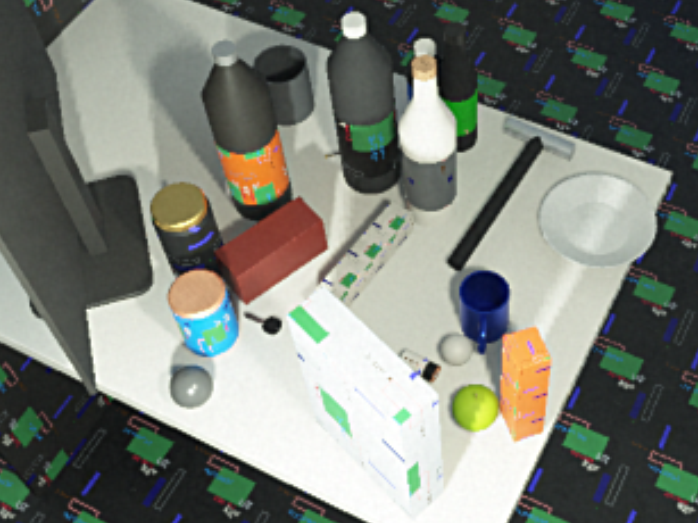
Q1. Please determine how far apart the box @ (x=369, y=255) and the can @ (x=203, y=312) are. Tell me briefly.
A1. The estimated distance from the can @ (x=203, y=312) to the box @ (x=369, y=255) is 0.8 feet.

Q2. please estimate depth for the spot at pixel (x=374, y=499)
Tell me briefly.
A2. Seen from the camera, the spot at pixel (x=374, y=499) lies at a depth of 4.5 feet.

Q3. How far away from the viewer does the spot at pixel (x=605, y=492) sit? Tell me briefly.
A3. Relative to the camera, the spot at pixel (x=605, y=492) sits at a depth of 7.4 feet.

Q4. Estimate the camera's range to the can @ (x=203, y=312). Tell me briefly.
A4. The range from the camera to the can @ (x=203, y=312) is 4.6 feet.

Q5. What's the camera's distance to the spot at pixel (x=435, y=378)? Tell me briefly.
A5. The estimated depth of the spot at pixel (x=435, y=378) from the camera is 4.7 feet.

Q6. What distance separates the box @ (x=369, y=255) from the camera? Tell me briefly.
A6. The box @ (x=369, y=255) is at a depth of 4.9 feet.

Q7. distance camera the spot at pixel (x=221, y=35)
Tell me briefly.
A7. In camera coordinates, the spot at pixel (x=221, y=35) has a depth of 6.0 feet.

